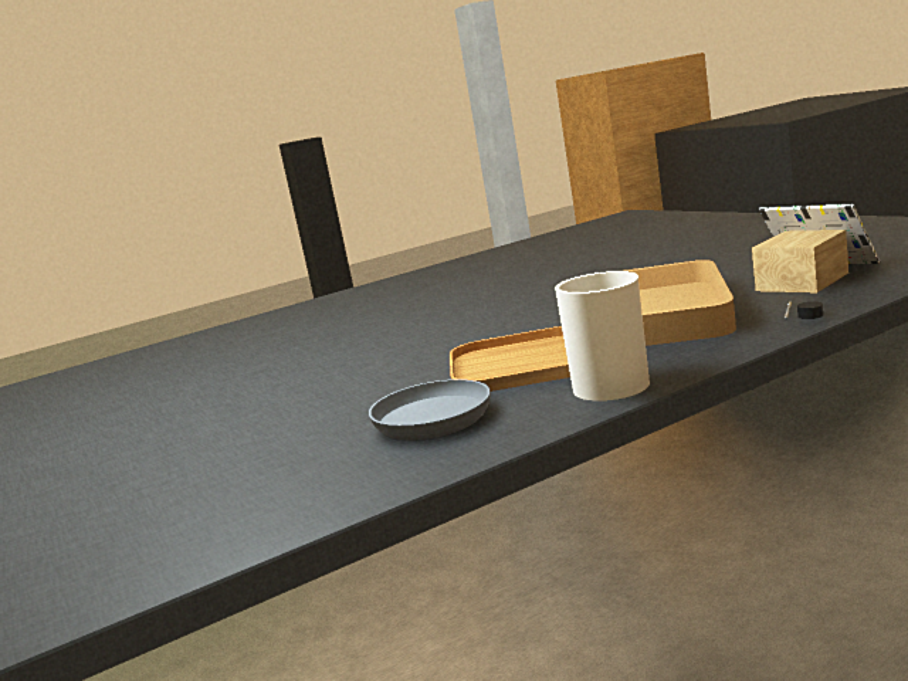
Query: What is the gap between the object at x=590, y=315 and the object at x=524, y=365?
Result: Approx. 0.7 inches.
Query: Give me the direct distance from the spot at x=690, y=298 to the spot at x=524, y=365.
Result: Approx. 10.1 inches.
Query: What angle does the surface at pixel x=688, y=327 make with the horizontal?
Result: Approx. 90°.
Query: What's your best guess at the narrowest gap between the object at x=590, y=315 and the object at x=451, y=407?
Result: Approx. 3.1 inches.
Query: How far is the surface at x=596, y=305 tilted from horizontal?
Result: Approx. 89°.
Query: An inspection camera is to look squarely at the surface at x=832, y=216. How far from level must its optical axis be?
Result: Approx. 39°.
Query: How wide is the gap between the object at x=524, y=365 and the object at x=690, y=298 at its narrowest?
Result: Approx. 0.9 inches.
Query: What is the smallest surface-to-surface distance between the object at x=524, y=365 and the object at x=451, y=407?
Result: Approx. 0.4 inches.
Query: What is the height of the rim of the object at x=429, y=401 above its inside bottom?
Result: Approx. 0.6 inches.
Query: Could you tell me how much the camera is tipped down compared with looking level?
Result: Approx. 15°.
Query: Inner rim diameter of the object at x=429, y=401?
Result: Approx. 4.5 inches.
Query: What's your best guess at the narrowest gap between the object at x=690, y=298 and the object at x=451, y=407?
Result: Approx. 7.1 inches.
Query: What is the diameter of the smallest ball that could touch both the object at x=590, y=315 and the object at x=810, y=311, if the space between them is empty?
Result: Approx. 8.4 inches.
